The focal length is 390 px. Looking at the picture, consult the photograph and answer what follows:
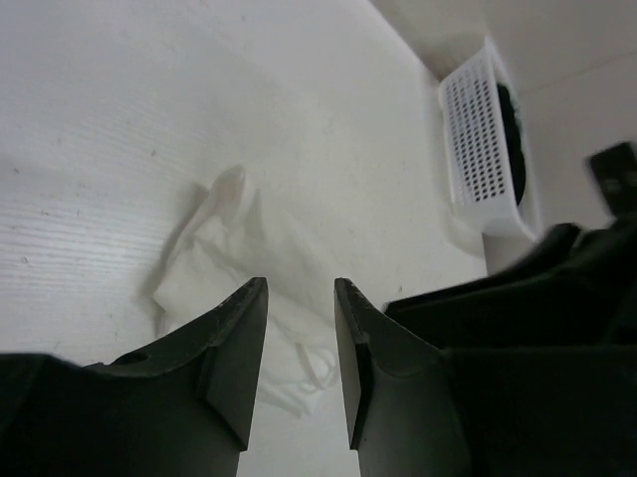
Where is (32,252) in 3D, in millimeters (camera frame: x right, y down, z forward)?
(-140, 4, 193)

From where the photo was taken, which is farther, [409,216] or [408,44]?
[408,44]

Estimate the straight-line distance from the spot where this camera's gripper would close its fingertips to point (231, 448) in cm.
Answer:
6.6

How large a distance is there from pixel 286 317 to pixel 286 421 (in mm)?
86

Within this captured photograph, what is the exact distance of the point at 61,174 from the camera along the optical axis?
209 millimetres

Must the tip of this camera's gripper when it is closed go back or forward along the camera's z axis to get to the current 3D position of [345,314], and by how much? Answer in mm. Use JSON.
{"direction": "back", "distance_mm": 41}

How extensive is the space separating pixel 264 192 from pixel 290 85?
0.415ft

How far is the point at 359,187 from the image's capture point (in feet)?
1.477

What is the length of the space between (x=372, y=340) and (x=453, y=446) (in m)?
0.047

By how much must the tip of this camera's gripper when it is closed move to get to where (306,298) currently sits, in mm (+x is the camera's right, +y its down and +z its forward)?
(1, 26, 155)

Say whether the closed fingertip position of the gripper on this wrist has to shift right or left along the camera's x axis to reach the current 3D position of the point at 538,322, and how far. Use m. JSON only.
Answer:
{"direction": "right", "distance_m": 0.101}

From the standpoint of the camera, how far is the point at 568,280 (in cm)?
15.9

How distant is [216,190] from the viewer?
28.0cm

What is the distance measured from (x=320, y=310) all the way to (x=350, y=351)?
216mm

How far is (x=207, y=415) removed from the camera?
0.244 feet

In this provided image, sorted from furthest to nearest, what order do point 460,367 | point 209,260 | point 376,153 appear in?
point 376,153, point 209,260, point 460,367

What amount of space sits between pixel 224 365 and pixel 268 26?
1.216ft

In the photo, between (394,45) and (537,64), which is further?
(537,64)

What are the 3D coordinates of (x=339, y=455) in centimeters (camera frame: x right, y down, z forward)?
(2.6, 18.9, 34.4)

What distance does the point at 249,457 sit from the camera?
0.271 m

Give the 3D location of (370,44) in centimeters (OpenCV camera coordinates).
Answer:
(8.4, -28.3, 54.4)

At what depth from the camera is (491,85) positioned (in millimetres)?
652

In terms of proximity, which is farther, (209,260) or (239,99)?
(239,99)

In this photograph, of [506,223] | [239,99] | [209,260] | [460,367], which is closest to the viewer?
[460,367]

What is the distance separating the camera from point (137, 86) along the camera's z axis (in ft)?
0.831

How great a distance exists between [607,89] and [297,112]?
0.716 meters

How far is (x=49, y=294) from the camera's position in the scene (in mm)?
195
